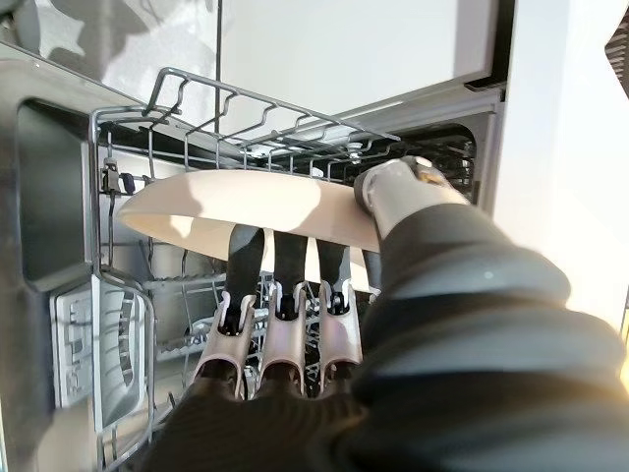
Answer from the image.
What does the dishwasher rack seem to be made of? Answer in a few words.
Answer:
Metal wire, possibly coated
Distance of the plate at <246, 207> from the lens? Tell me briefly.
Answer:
It's 112 mm away.
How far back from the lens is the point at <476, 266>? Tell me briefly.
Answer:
Maybe 53 mm.
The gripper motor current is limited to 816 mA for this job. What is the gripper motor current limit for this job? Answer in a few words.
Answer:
816 mA
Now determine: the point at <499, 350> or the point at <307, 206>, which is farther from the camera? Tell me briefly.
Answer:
The point at <307, 206> is more distant.
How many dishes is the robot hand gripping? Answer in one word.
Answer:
One
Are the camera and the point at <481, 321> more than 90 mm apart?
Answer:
No
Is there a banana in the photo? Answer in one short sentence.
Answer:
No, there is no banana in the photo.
